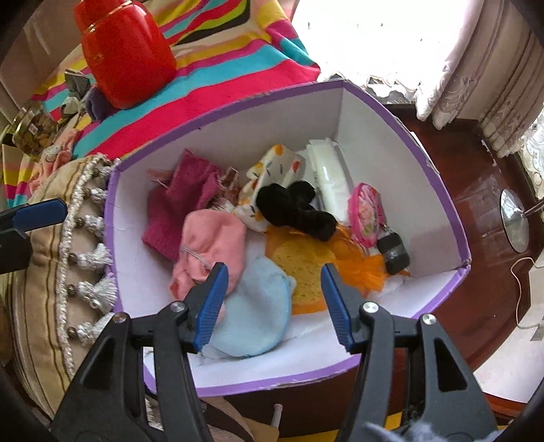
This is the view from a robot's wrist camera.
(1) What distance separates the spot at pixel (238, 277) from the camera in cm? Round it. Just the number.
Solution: 22
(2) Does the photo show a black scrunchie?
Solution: Yes.
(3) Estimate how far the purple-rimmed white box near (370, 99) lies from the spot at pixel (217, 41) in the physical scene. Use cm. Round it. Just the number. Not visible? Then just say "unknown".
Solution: 33
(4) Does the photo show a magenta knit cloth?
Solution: Yes.
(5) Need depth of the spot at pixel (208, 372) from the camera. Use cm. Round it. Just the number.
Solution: 16
